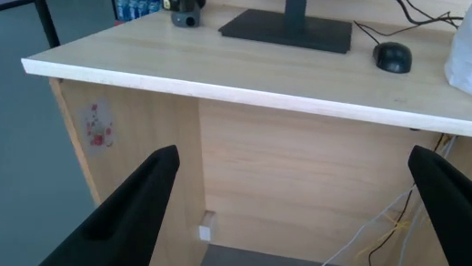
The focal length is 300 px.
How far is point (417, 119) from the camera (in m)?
0.327
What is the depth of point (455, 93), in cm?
37.9
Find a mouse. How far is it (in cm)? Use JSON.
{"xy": [393, 55], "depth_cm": 42.5}
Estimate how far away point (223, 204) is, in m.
1.064
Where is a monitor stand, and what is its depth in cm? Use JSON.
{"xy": [294, 29], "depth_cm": 52.5}
